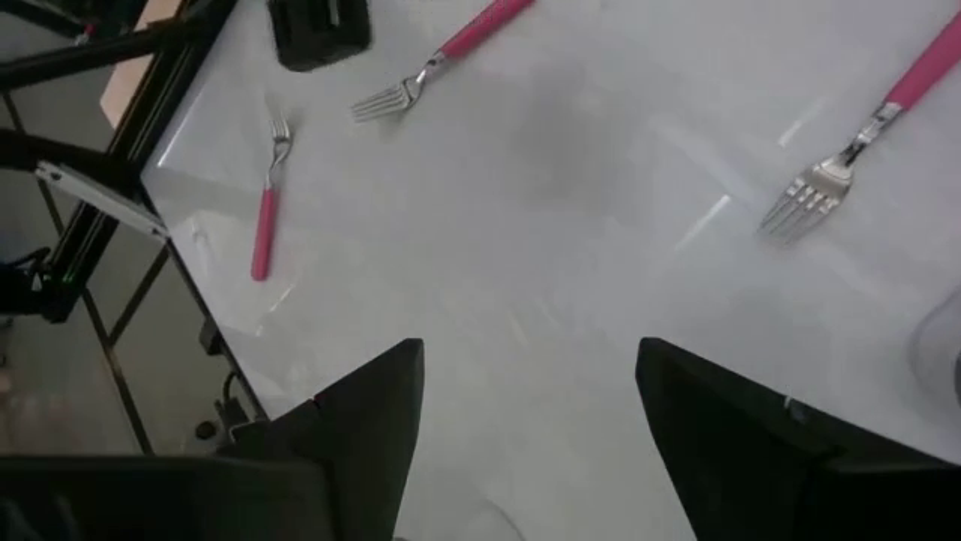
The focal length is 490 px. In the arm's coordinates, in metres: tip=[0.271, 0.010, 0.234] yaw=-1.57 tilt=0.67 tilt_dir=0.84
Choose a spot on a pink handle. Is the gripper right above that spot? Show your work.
Pink handle: at (458, 51)
Where the gripper would land: (685, 323)
Gap right in the picture: about -0.172 m
Gap up in the picture: about 0.226 m
Picture right, in the arm's axes = (cos(yaw), sin(yaw)) = (cos(-1.57), sin(-1.57)) = (0.001, -1.000)
Picture up, in the arm's axes = (-sin(yaw), cos(yaw)) = (1.000, 0.001)
Move = gap right * picture right + gap up * picture up = -0.172 * (0.001, -1.000) + 0.226 * (1.000, 0.001) = (0.226, 0.172) m
New position = tip + move = (0.271, 0.010) + (0.226, 0.172) = (0.497, 0.182) m
Length of the move = sqrt(0.226^2 + 0.172^2) = 0.284 m
Lined up (within 0.02 m)? 0.284 >= 0.02, so no
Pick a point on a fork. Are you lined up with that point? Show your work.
Fork: at (395, 99)
Where the gripper would land: (685, 323)
Gap right in the picture: about -0.241 m
Gap up in the picture: about 0.199 m
Picture right, in the arm's axes = (cos(yaw), sin(yaw)) = (cos(-1.57), sin(-1.57)) = (0.001, -1.000)
Picture up, in the arm's axes = (-sin(yaw), cos(yaw)) = (1.000, 0.001)
Move = gap right * picture right + gap up * picture up = -0.241 * (0.001, -1.000) + 0.199 * (1.000, 0.001) = (0.199, 0.241) m
New position = tip + move = (0.271, 0.010) + (0.199, 0.241) = (0.470, 0.251) m
Length of the move = sqrt(0.199^2 + 0.241^2) = 0.313 m
Lined up (within 0.02 m)? 0.313 >= 0.02, so no
